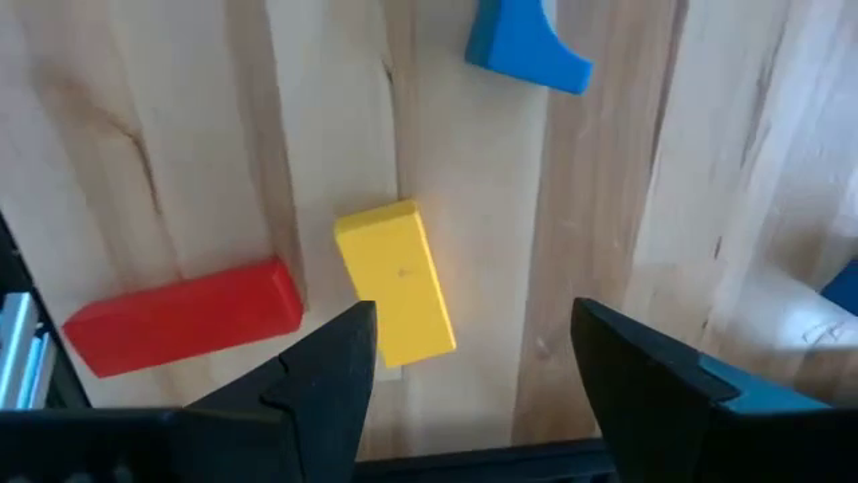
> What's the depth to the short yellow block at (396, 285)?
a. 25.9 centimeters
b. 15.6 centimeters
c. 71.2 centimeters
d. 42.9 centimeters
b.
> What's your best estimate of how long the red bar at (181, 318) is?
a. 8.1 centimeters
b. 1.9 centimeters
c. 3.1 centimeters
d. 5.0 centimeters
a.
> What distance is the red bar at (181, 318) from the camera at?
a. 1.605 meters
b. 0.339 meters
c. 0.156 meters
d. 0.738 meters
c.
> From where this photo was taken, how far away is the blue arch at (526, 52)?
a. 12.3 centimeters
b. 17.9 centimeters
a.
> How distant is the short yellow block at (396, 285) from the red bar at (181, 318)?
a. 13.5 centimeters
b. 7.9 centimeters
b.
